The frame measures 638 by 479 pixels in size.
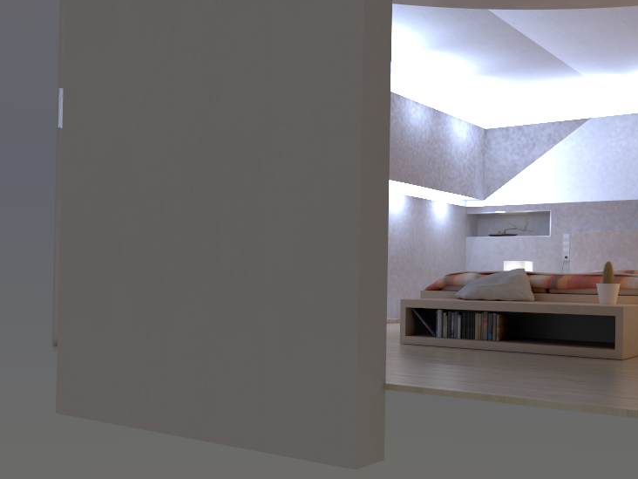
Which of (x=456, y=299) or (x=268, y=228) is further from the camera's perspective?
(x=456, y=299)

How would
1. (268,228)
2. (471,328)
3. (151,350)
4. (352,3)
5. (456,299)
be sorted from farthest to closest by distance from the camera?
1. (456,299)
2. (471,328)
3. (151,350)
4. (268,228)
5. (352,3)

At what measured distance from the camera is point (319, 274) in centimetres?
323

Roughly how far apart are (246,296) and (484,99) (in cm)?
553

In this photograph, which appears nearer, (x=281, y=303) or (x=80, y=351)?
(x=281, y=303)

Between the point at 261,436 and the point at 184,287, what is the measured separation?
2.68 ft

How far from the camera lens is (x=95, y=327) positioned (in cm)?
411

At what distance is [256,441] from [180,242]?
40.1 inches

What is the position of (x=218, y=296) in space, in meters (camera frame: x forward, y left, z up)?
(3.57, 0.46, -0.26)

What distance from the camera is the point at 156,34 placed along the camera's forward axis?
12.9ft

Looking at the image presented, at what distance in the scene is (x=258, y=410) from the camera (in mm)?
3391

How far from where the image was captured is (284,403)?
331 cm

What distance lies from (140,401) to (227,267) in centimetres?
89

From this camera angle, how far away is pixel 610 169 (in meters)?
8.04

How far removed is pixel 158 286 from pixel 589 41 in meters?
4.21

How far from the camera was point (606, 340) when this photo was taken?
16.1 ft

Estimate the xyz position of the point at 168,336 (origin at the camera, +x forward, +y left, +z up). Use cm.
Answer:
(376, 73, -47)

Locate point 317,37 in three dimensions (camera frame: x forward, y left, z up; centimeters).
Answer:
(330, 0, 85)

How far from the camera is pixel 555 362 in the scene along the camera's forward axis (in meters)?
4.16

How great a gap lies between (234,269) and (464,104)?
18.4 feet

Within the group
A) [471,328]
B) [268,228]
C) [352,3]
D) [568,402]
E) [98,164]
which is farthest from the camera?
[471,328]

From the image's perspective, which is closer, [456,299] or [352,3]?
[352,3]

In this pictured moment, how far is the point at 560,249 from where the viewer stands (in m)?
8.31
